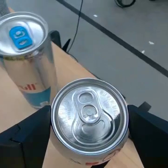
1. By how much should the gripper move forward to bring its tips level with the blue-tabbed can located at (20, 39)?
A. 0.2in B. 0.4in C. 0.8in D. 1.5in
D
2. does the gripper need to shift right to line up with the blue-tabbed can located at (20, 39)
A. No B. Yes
A
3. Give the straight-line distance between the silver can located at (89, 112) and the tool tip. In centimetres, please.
0.6cm
